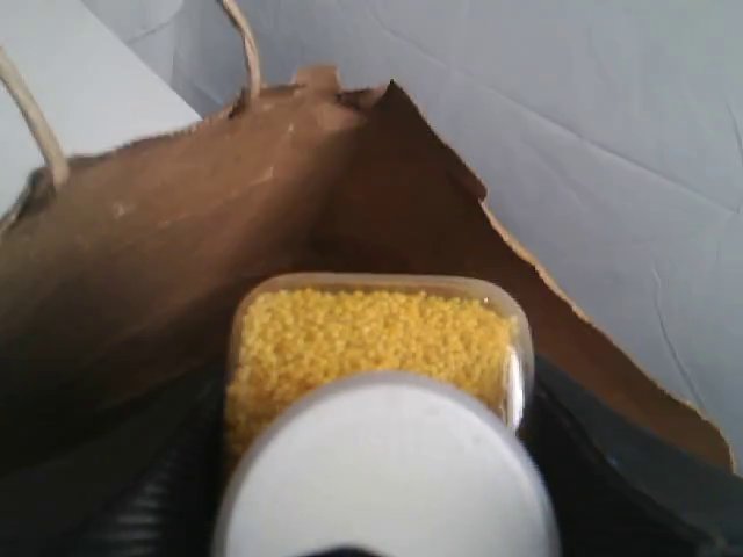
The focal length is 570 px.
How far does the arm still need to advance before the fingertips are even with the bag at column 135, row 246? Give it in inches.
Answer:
3.5 in
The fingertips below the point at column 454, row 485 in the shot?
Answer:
no
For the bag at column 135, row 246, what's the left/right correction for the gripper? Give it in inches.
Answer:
3.2 in left
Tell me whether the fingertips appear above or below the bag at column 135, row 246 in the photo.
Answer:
below
